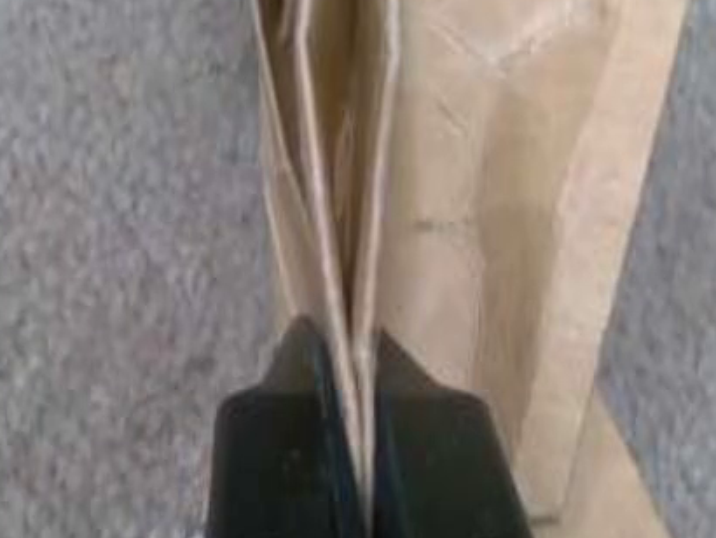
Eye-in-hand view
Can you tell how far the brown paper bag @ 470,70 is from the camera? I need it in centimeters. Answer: 16.2 cm
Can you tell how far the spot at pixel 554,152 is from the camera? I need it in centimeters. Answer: 16.2 cm
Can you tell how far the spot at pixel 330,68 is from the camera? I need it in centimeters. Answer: 14.9 cm
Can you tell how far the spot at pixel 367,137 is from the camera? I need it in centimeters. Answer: 14.8 cm
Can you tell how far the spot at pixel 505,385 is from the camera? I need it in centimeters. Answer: 15.7 cm
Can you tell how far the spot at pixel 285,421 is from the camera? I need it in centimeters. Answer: 11.3 cm
